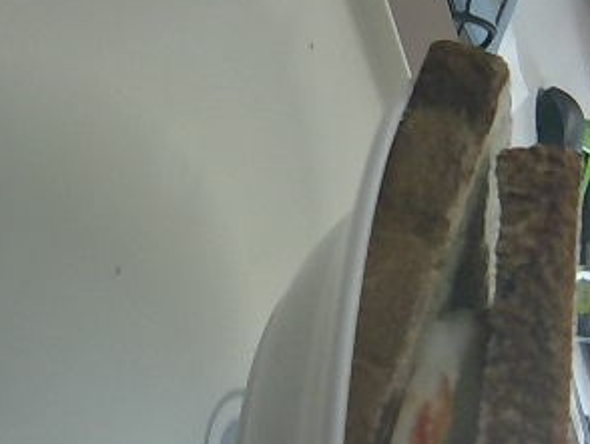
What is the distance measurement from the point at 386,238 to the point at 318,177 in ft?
0.590

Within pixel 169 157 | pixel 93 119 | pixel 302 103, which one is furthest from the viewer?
pixel 302 103

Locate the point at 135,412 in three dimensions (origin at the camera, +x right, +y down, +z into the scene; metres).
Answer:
(-0.045, 0.054, 0.266)

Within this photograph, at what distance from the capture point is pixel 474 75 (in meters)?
0.190

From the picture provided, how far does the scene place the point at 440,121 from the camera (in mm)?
186

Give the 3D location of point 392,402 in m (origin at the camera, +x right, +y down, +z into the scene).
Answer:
(0.017, 0.032, 0.168)

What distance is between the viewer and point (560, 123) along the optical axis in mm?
1002

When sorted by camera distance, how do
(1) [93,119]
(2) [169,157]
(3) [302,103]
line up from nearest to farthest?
(1) [93,119] → (2) [169,157] → (3) [302,103]

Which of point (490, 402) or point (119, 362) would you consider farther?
point (119, 362)

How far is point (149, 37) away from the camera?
264 mm

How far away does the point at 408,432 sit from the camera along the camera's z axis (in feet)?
0.557

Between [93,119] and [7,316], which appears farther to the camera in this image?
[93,119]

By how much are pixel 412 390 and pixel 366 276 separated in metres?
0.022

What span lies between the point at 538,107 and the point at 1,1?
857 millimetres

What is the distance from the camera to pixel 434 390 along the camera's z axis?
0.569ft

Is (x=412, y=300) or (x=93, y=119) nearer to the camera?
(x=412, y=300)

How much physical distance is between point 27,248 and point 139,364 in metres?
0.057

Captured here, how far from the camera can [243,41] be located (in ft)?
1.008

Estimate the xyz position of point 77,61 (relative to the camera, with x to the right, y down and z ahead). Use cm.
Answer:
(-5.7, -4.2, 23.9)

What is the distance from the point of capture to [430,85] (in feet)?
0.623

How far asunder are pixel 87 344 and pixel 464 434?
0.373ft

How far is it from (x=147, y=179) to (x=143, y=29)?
4.3cm

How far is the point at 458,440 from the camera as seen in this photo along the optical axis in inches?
6.71
